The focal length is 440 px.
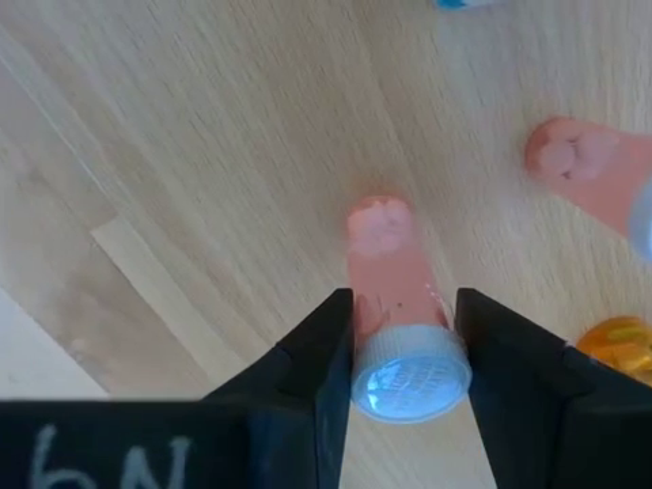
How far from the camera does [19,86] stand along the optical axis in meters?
0.124

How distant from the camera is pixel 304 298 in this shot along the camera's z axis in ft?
0.508

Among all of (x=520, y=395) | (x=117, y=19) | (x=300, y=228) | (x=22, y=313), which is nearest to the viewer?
(x=520, y=395)

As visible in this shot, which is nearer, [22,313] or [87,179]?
[87,179]

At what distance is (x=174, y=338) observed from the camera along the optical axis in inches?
8.32

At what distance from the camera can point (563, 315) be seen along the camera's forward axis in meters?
0.165

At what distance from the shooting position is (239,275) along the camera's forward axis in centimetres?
15.0

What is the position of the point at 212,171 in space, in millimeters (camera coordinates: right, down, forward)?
(-34, -22, 136)

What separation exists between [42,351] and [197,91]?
0.156m

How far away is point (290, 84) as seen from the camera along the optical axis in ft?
0.415

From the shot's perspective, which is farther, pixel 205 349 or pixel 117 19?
pixel 205 349

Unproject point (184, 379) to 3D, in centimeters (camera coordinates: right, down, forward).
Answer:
(-6.9, 6.7, 22.1)

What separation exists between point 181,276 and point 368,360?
85 millimetres

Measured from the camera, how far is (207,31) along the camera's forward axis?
0.395ft

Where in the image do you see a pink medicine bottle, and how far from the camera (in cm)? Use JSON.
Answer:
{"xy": [393, 273], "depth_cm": 10.7}

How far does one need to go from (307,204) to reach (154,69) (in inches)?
2.26

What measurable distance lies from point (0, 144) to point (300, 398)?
173 mm

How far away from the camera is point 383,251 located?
116 mm
